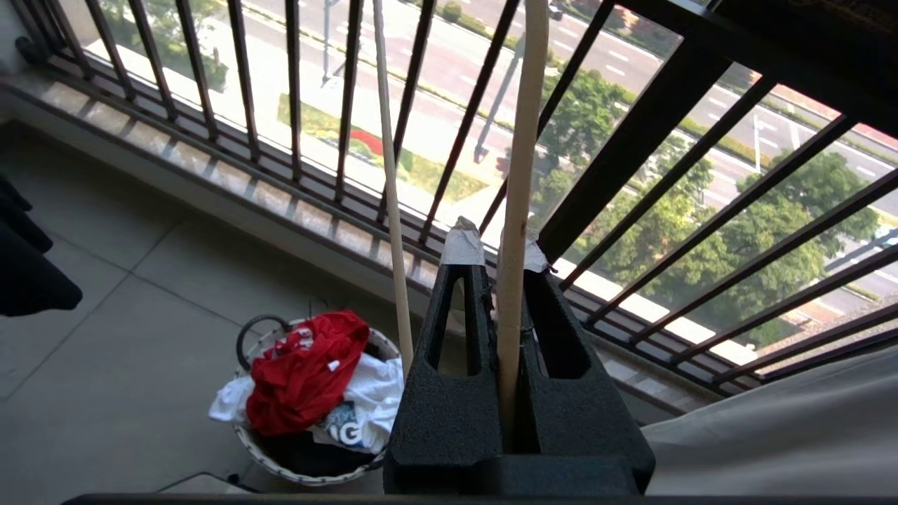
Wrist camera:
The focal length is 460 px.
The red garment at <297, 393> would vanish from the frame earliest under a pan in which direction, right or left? right
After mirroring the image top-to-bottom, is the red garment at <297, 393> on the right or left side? left
